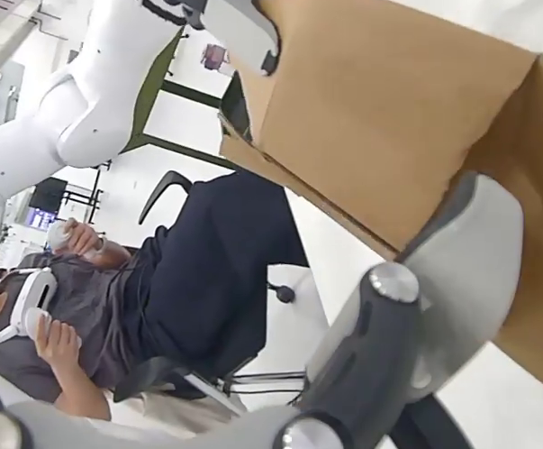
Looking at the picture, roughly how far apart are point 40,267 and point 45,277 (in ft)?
0.19

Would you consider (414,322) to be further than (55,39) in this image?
No

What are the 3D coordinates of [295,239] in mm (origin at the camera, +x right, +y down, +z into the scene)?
(38, 28, 842)

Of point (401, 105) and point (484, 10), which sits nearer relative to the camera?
point (401, 105)

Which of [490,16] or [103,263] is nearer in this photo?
[490,16]

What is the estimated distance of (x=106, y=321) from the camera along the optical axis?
987mm

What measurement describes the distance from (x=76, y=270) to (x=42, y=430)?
3.507ft

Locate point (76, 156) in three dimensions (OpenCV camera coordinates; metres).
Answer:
(-0.239, -0.079, 0.489)

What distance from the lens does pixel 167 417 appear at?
41.17 inches

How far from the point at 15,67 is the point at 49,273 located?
20.262ft

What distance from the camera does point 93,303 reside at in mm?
1000

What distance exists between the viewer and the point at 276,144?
0.644 feet

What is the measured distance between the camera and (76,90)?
45.1cm

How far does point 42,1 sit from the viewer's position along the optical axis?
6.04 m

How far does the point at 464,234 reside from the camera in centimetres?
9.1

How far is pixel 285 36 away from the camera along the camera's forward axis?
0.591 feet

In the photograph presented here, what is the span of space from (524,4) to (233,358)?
0.81m
